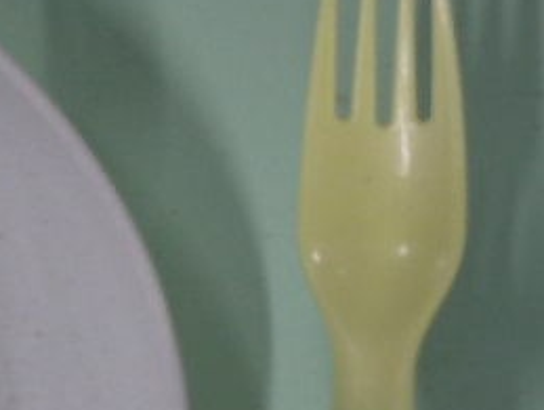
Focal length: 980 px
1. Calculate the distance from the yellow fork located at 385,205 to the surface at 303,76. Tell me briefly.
Looks like 4.2 cm.
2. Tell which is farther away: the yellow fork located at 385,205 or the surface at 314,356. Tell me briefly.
The surface at 314,356, I'd say.
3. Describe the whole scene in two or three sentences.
A yellow fork lies on a pale green surface with its tines pointing toward the top of the picture. To its left is part of a pale, round, plate-like object that is cut off by the edge of the picture. Soft shadows fall on the green surface beside both objects.
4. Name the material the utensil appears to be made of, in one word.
Plastic
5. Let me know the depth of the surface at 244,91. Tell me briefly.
20.0 cm.
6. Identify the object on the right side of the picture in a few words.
A yellow fork
